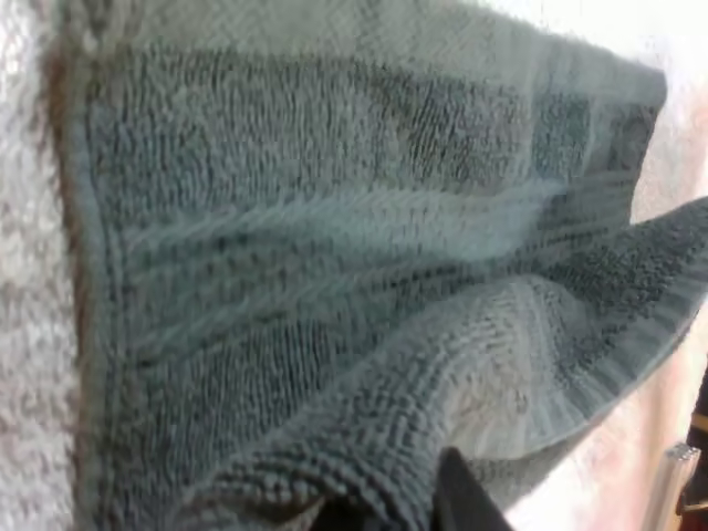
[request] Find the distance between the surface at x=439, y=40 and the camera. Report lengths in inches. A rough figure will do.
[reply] Estimated at 5 in.
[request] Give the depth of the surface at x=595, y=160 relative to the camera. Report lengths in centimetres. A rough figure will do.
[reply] Roughly 21 cm.
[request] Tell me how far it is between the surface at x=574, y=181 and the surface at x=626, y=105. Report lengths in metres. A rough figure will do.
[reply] It comes to 0.04 m.
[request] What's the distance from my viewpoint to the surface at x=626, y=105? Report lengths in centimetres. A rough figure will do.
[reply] It's about 21 cm away.
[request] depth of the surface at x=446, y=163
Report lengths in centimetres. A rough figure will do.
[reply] It's roughly 15 cm from the lens.
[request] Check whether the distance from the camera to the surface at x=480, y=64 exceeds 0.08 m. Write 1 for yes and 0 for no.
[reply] 1
